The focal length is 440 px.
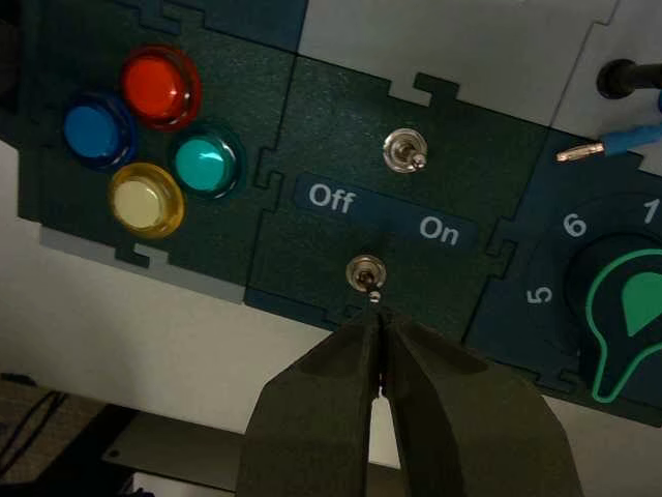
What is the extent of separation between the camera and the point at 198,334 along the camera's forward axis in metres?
0.304

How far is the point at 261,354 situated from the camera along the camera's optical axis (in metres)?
0.302

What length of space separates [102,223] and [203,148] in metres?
0.064

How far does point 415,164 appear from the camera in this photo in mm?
172

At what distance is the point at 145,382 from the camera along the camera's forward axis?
0.327 metres

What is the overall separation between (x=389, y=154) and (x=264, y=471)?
5.13 inches

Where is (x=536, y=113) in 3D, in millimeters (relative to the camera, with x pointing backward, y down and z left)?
(-161, -51, -77)

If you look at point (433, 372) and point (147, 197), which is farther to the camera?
point (147, 197)

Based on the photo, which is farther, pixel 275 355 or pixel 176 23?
pixel 275 355

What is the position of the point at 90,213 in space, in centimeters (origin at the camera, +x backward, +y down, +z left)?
(-19.9, -1.5, 10.7)

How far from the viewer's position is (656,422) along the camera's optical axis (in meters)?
0.193

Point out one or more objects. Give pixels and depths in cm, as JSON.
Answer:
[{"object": "tiny silver metal toggle", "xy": [368, 274], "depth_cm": 18.7}]

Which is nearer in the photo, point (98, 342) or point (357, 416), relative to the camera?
point (357, 416)

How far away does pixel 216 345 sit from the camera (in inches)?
12.02

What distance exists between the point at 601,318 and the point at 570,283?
0.018 m

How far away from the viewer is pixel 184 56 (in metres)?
0.171

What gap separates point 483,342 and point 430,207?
66 mm

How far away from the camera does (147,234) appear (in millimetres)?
193
